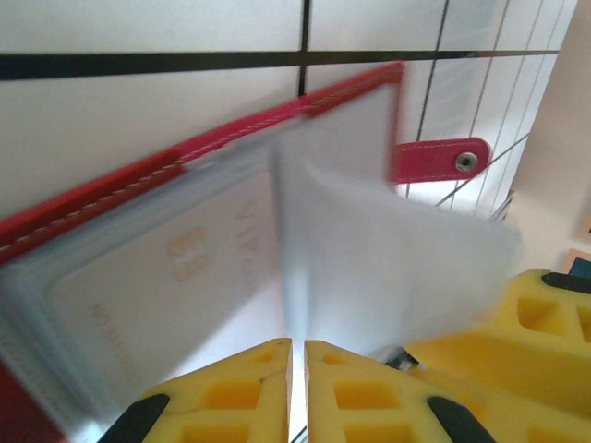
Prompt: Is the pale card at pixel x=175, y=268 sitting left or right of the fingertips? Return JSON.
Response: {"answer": "left"}

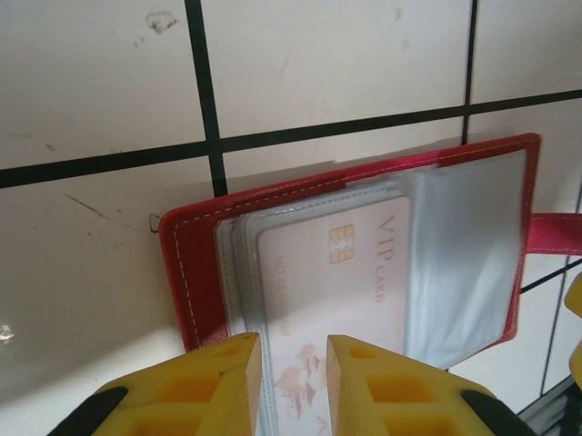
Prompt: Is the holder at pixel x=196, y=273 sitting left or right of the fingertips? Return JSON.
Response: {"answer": "left"}

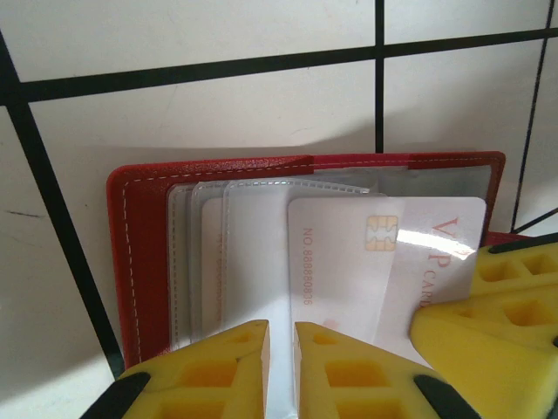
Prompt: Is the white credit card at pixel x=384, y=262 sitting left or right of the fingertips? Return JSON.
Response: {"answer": "right"}

